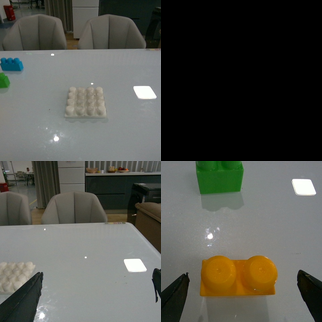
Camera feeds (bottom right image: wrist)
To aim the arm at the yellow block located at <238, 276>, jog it 0mm to the right and 7mm down.
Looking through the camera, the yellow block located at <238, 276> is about 106mm away.
